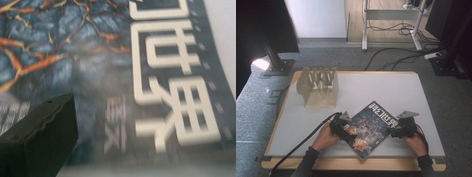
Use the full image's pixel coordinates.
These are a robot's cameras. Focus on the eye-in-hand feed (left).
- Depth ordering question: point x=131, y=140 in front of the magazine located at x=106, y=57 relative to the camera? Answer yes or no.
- yes
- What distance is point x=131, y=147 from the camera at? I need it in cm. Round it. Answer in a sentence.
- Looking through the camera, point x=131, y=147 is about 9 cm away.
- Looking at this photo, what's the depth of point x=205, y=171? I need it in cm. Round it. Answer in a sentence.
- Measured from the camera, point x=205, y=171 is 10 cm away.
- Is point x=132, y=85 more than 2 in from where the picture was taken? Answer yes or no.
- yes
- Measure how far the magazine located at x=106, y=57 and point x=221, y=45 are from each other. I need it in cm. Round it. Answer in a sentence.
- The magazine located at x=106, y=57 and point x=221, y=45 are 8 cm apart.
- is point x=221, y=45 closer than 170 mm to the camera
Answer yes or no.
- yes
